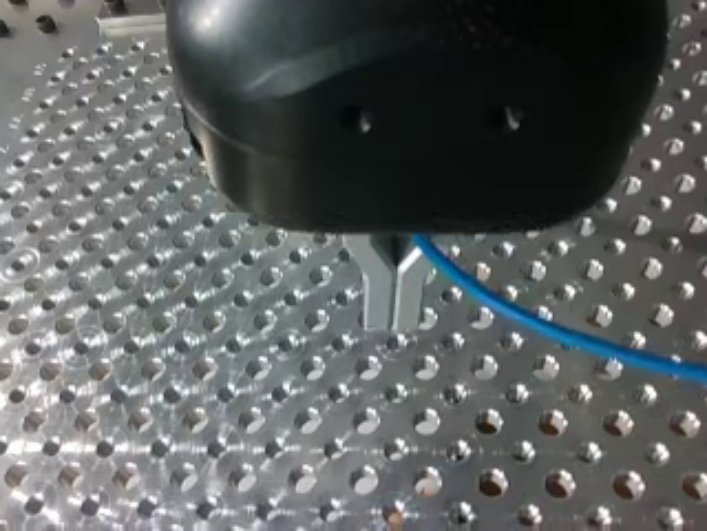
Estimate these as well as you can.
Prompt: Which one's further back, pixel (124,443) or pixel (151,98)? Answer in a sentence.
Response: Of pixel (124,443) and pixel (151,98), the one with the larger depth is pixel (151,98).

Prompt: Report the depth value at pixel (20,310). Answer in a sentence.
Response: The z-distance from the camera to pixel (20,310) is 27.0 centimeters.

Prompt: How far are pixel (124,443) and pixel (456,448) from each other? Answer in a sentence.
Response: Going straight from pixel (124,443) to pixel (456,448) covers 11.4 centimeters.

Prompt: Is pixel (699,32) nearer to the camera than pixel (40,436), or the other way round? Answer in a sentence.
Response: From the camera's viewpoint, the closer of pixel (40,436) and pixel (699,32) is pixel (40,436).

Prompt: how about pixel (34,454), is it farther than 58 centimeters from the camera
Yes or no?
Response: No

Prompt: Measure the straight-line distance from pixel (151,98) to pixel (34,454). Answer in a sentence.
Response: As the crow flies, pixel (151,98) to pixel (34,454) is 18.2 centimeters.

